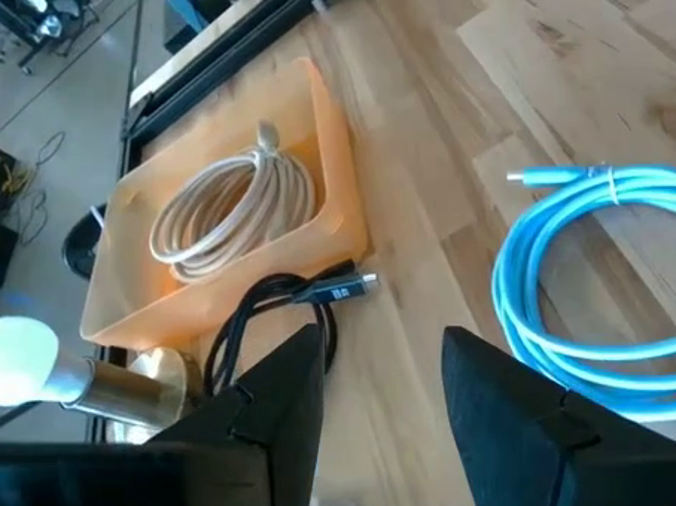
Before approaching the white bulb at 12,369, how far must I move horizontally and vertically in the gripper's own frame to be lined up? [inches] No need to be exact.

Move the gripper 9 in left and 4 in down.

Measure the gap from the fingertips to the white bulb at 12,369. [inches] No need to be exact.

That's about 12 in.

